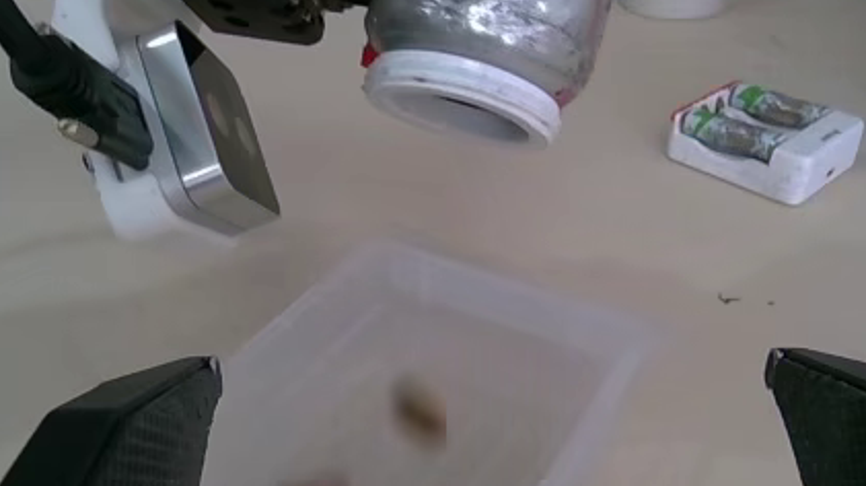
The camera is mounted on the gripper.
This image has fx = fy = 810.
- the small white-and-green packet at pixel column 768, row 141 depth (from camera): 37.1cm
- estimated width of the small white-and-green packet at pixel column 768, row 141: 8.8cm
